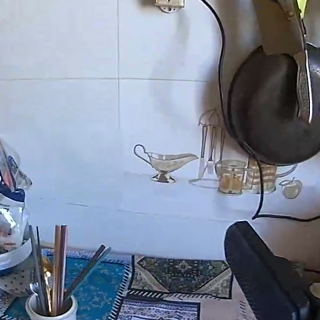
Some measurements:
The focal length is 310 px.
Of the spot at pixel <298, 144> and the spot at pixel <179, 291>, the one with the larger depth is the spot at pixel <179, 291>.
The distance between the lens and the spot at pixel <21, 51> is 61.2 cm.
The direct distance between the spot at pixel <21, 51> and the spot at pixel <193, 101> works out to 39.7 cm.
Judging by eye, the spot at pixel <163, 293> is 67.0 cm from the camera.
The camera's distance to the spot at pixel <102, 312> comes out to 59.1 cm.
